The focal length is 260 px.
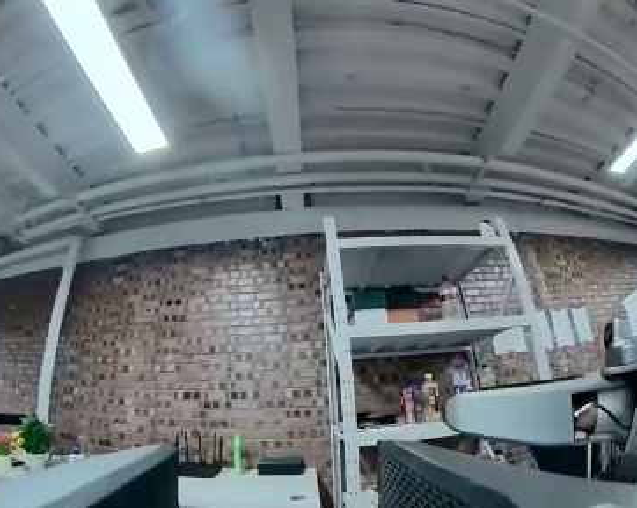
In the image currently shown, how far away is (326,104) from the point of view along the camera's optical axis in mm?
1761

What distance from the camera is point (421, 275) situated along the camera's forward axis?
63.20 inches

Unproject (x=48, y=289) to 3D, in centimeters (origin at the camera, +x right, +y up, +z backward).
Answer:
(-239.2, -17.0, -166.5)

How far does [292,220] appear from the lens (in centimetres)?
206.3

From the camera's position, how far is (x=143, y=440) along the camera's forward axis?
1.161m

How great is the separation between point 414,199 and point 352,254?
124.2cm

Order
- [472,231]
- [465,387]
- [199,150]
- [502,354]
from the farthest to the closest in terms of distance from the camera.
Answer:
[472,231] → [199,150] → [502,354] → [465,387]

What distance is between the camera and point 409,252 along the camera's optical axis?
131.6cm

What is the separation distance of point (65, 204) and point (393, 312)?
7.569 feet

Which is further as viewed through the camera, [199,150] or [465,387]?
[199,150]

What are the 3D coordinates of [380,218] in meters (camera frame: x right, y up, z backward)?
(0.489, 0.282, -2.120)

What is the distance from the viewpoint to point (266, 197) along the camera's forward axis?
2.168 metres

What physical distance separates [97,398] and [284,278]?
1.597 m

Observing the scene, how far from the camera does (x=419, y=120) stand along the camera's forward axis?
1927 millimetres

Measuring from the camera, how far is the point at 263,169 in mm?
2003

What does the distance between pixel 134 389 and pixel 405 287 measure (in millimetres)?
1763

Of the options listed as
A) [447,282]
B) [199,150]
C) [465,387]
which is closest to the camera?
[465,387]

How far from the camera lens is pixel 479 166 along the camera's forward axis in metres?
1.766

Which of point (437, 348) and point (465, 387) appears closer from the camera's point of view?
point (465, 387)

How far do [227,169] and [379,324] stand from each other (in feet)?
4.301

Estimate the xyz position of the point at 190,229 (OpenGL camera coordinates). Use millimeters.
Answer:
(-1001, 227, -1989)

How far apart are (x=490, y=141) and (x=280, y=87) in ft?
5.242

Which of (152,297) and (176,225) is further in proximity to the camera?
(176,225)
